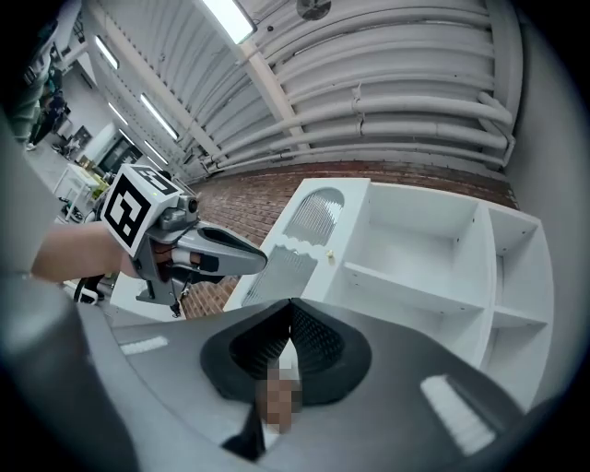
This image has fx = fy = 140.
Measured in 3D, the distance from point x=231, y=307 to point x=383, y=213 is 68.2 centimeters.
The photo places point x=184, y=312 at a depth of 97.1 centimeters.
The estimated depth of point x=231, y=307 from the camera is 41.7 centimeters.
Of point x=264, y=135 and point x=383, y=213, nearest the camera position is point x=383, y=213.
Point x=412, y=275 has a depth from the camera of 42.1 centimeters.
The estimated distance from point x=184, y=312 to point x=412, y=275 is 163.6 centimeters.
